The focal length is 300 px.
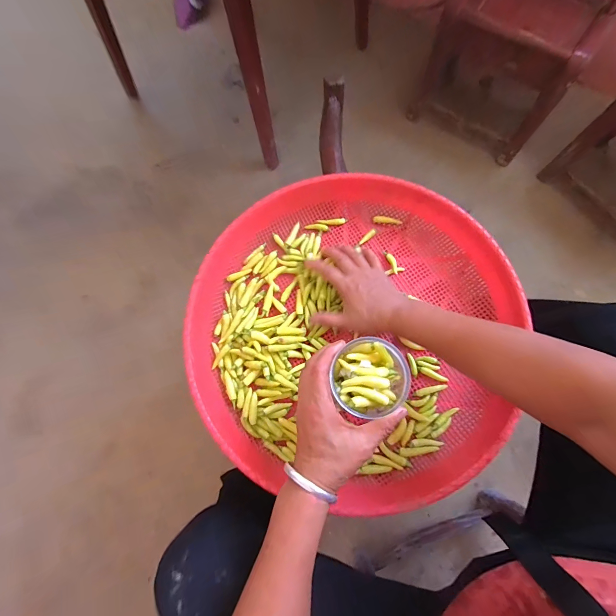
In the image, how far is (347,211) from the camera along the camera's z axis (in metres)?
0.52

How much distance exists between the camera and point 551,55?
0.70m

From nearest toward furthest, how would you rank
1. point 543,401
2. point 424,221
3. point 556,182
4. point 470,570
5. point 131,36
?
point 543,401 → point 470,570 → point 424,221 → point 556,182 → point 131,36

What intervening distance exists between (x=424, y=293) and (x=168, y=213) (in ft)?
2.75

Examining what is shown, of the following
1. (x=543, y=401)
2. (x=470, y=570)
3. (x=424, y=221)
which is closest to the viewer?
(x=543, y=401)

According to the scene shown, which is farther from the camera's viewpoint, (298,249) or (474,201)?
(474,201)

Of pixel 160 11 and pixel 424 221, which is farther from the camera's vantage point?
pixel 160 11

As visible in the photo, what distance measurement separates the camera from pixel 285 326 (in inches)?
18.17

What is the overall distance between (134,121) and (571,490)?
1473 mm

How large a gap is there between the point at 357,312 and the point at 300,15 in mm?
1414

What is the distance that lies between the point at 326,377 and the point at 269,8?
1.47 meters

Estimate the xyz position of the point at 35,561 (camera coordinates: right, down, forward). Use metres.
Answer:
(-0.631, 0.589, 0.703)

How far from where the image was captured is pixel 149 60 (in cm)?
112.8

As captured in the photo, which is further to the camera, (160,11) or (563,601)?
(160,11)

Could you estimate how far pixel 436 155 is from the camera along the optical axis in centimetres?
93.7

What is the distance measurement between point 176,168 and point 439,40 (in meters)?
0.86

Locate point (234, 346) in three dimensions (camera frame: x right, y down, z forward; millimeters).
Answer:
(-113, 59, 463)

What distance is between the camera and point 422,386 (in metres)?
0.44

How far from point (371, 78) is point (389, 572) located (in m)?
1.40

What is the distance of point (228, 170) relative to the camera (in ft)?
3.40

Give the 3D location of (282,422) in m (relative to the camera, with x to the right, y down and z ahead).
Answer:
(-0.036, 0.164, 0.435)

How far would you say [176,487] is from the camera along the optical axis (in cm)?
77.3

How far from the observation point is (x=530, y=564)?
12.84 inches
